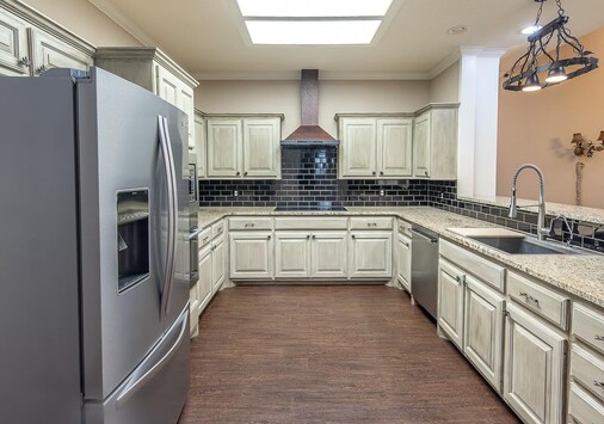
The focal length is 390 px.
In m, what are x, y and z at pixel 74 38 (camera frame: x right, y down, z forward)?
(-1.31, -0.99, 2.24)

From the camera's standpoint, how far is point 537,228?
2711 mm

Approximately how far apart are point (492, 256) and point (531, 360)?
0.61 m

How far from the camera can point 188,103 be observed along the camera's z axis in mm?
3436

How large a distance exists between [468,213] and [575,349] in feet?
8.56

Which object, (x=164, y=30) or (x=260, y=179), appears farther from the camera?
(x=260, y=179)

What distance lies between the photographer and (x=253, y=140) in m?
4.87

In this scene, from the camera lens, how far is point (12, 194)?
117 centimetres

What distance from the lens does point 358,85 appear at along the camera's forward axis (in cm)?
529

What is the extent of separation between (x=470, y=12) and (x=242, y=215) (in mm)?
2915

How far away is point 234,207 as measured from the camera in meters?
5.21

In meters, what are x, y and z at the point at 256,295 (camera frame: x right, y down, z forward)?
(-0.51, 0.92, 4.29)

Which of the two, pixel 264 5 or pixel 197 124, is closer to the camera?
pixel 264 5

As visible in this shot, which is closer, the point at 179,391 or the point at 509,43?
the point at 179,391

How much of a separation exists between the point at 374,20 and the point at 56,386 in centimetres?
340

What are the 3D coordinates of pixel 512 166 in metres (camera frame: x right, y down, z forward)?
(3.29, -0.71, 6.33)

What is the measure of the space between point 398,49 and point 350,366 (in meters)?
3.25

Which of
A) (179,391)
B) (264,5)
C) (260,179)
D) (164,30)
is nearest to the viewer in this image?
(179,391)

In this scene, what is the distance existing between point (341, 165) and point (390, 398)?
10.3 feet

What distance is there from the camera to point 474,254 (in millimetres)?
2566

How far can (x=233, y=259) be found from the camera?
14.9 feet

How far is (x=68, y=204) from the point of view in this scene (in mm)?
1184

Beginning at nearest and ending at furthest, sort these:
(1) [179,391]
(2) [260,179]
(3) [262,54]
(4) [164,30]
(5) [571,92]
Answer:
(1) [179,391] < (4) [164,30] < (3) [262,54] < (2) [260,179] < (5) [571,92]
